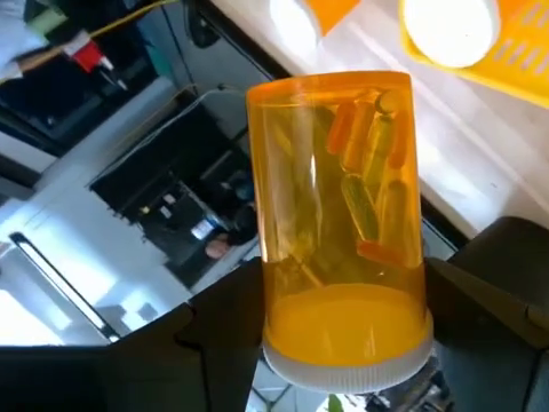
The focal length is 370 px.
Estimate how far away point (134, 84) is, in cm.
345.1
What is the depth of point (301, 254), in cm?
8.3
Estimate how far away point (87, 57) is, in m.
2.27
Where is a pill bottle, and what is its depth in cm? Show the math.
Position in the image: (342, 218)
Opposite edges: (261, 238), (420, 228)
Size in the image = √((420 - 261)² + (238 - 228)²) = 159 px
Actual size ≈ 3.8 cm
Depth = focal length · actual size / size in the image = 370 · 3.8 / 159 = 8.8 cm
